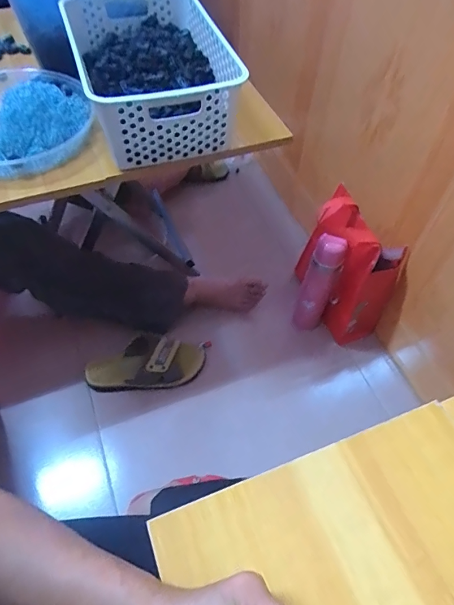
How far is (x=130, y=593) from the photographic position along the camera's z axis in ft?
0.931

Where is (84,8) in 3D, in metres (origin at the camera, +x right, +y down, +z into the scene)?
(-0.208, -0.430, 0.622)

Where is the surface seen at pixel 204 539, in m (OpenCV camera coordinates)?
(-0.018, 0.197, 0.344)

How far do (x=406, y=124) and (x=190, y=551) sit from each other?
0.743 m

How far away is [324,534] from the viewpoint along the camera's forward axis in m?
0.345

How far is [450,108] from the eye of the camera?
0.646m

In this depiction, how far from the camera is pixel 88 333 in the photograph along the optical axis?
97.3cm

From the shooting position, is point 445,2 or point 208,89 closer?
point 208,89

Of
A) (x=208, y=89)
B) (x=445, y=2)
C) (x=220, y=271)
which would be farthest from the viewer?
(x=220, y=271)

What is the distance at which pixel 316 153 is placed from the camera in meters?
1.049

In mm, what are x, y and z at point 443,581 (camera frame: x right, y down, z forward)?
(173, 224, 328)

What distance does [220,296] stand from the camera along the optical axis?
3.337 ft

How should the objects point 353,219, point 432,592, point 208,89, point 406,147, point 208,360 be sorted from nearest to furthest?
point 432,592, point 208,89, point 406,147, point 353,219, point 208,360

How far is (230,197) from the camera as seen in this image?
1405mm

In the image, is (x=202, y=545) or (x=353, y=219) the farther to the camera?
(x=353, y=219)

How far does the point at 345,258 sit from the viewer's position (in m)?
0.860

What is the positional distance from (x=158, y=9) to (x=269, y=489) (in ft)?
2.331

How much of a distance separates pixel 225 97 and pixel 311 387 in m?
0.657

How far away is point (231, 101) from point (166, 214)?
0.792 metres

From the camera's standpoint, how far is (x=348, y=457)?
378 mm

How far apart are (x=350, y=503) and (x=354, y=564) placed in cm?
4.6

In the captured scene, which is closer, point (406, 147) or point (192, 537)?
point (192, 537)

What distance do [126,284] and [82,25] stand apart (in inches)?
18.25
